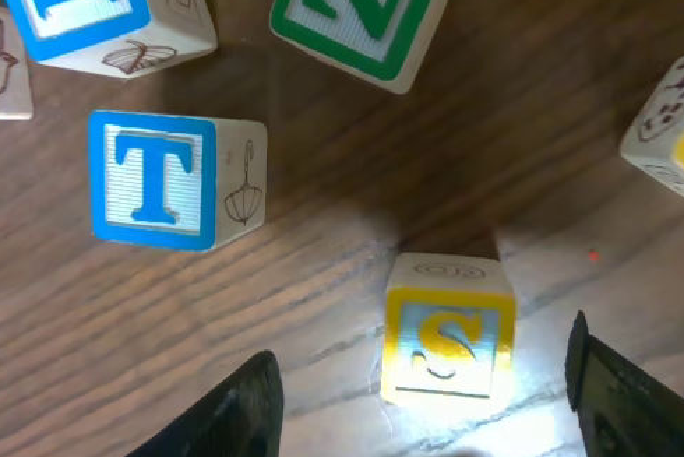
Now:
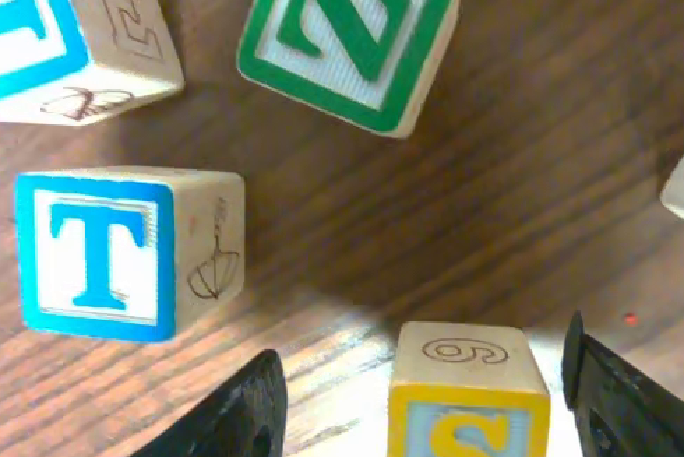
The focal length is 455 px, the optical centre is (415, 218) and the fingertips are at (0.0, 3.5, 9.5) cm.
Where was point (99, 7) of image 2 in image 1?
out of view
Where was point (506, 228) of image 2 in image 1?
[488, 173]
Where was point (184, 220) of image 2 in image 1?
[223, 152]
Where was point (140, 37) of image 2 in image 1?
[185, 2]
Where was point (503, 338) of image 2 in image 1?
[482, 264]
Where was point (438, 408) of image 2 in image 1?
[426, 308]
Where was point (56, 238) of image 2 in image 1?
[120, 164]
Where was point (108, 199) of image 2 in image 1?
[163, 132]
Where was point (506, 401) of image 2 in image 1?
[480, 302]
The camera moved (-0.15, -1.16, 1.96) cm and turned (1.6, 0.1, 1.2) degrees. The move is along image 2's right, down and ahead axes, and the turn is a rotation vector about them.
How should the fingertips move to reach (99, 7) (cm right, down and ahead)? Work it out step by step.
In image 1: out of view, so can't triangulate
Depth by eye ≈ 8.0 cm
Right of the camera = (x - centre x) × depth / focal length = (99 - 415) × 8.0 / 455 = -5.6 cm
Down from the camera = (y - centre y) × depth / focal length = (7 - 218) × 8.0 / 455 = -3.7 cm
Offset = (right, down, depth) - fingertips = (-5.6, -3.7, 8.0) - (0.0, 3.5, 9.5) = (-5.6, -7.2, -1.5) cm
Would the fingertips close on that exact spot? no
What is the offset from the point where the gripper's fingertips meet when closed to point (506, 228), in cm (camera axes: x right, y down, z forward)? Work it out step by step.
In image 1: (488, 173)
Lens distortion: small
With the camera's turn undone = (488, 173) rotated by (-1.6, -0.1, -1.2) degrees = (486, 184)
Shift in y = 184 - 228 = -44 px
Pixels from centre = 184 - 218 = -34 px
Depth = (focal length × move down - pixels from centre × move ahead) / shift = (455 × (-1.16) - (-34) × 1.96) / (-44) = (-527.8 - (-66.64)) / (-44) = -461.16 / (-44) = 10.5 cm
Right of the camera = (x - centre x) × depth / focal length = (506 - 415) × 10.5 / 455 = 2.1 cm
Down from the camera = (y - centre y) × depth / focal length = (228 - 218) × 10.5 / 455 = 0.2 cm
Offset = (right, down, depth) - fingertips = (2.1, 0.2, 10.5) - (0.0, 3.5, 9.5) = (2.1, -3.3, 1.0) cm
Would the fingertips close on that exact spot? no
